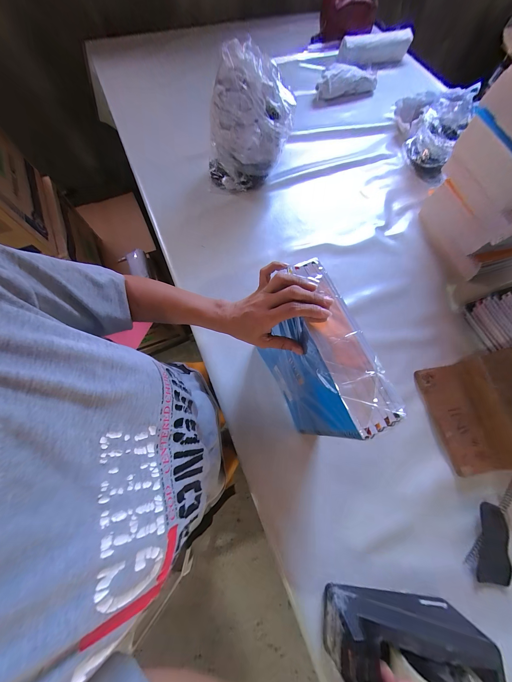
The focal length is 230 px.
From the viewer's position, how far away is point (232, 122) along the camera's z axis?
19.24 inches

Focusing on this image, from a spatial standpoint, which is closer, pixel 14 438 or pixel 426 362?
pixel 14 438

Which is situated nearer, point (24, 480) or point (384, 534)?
point (24, 480)

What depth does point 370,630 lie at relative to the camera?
30.8 centimetres

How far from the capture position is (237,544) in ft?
3.283

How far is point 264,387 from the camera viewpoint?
1.593 ft

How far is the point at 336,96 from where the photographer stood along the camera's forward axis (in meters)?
0.768

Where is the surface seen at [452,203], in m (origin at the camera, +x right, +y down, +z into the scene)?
(0.485, -0.339, 0.563)

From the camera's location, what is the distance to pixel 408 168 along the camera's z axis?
71.5cm

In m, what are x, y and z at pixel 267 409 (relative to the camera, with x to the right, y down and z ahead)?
(0.025, 0.143, 0.478)

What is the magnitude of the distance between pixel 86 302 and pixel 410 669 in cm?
59.9

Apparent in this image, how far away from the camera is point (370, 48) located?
2.711 feet

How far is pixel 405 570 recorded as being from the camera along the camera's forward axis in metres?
0.381

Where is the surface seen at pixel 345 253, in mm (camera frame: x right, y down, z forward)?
(238, -235, 612)

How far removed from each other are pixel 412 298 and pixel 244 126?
0.563 metres

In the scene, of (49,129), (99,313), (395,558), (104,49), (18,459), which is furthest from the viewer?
(49,129)

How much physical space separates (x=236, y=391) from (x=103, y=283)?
313 mm

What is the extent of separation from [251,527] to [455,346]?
1.078 metres

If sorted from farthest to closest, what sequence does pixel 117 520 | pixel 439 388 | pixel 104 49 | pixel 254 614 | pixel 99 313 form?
1. pixel 254 614
2. pixel 104 49
3. pixel 439 388
4. pixel 99 313
5. pixel 117 520

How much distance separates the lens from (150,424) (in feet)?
0.753

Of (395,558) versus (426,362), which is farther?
(426,362)

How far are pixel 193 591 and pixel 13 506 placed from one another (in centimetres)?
131.1

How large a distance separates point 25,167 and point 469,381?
4.503 ft
